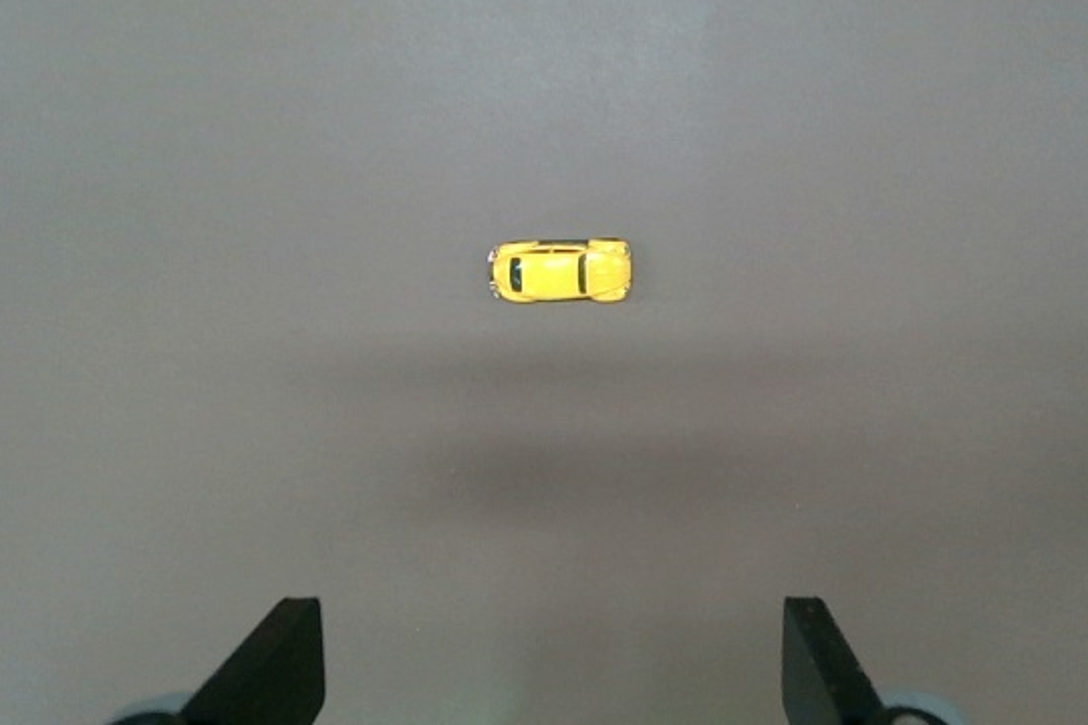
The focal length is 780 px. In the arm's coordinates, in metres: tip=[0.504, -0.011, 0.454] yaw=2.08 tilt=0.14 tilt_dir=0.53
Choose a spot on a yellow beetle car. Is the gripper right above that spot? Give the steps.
Yellow beetle car: pixel (532, 270)
Going straight down, the gripper lands at: (588, 271)
Offset right in the image ≈ -0.041 m
Offset up in the image ≈ 0.001 m
Image right, in the arm's axes = (cos(yaw), sin(yaw)) = (cos(2.08), sin(2.08)) = (-0.487, 0.873)
Image up, in the arm's axes = (-sin(yaw), cos(yaw)) = (-0.873, -0.487)
Move = offset right × image right + offset up × image up = -0.041 × (-0.487, 0.873) + 0.001 × (-0.873, -0.487) = (0.019, -0.036) m
Goal = tip + move = (0.504, -0.011) + (0.019, -0.036) = (0.523, -0.047) m
Length of the move = √(0.019² + (-0.036)²) = 0.041 m
Lined up (within 0.02 m)? 0.041 ≥ 0.02, so no
